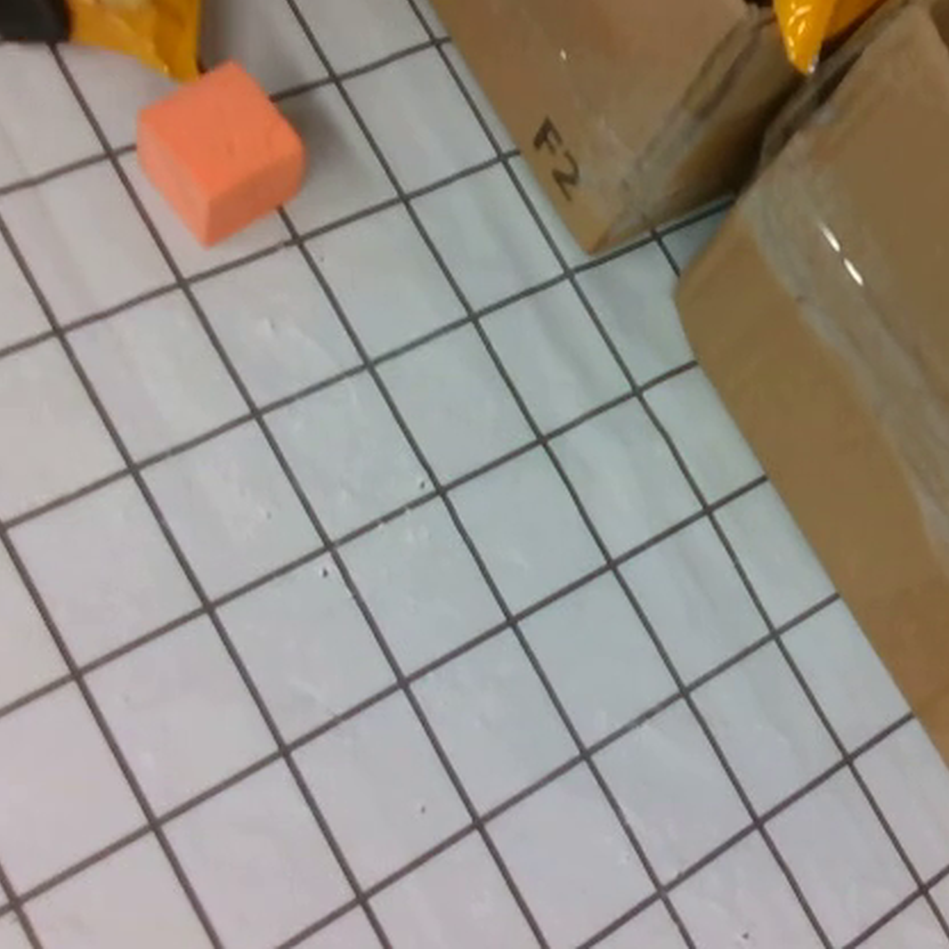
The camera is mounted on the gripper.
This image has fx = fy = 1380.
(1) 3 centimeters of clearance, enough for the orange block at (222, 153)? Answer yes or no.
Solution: no
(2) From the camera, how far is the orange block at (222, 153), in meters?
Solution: The orange block at (222, 153) sits about 0.414 meters away.
